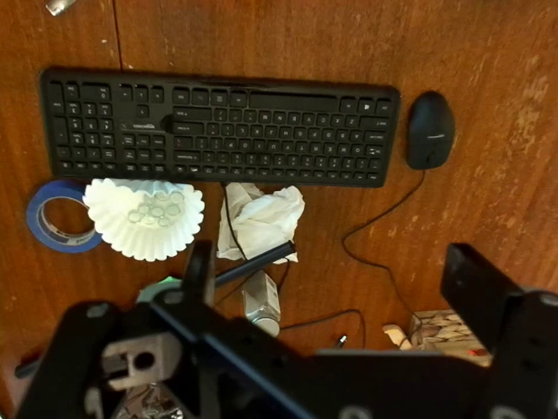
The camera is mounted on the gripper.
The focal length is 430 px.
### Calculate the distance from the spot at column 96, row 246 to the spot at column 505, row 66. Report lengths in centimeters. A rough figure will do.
Roughly 62 centimeters

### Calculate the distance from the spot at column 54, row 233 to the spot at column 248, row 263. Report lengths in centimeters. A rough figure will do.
Roughly 29 centimeters

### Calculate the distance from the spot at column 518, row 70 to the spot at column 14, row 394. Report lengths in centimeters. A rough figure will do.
Roughly 100 centimeters

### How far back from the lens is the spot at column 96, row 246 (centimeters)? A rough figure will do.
Roughly 64 centimeters

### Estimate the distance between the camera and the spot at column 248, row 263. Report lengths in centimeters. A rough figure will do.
Roughly 66 centimeters

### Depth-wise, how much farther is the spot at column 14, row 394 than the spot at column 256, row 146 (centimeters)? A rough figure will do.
Roughly 22 centimeters

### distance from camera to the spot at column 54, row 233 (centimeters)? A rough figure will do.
Roughly 61 centimeters

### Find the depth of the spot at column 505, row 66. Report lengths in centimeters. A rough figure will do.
Roughly 58 centimeters

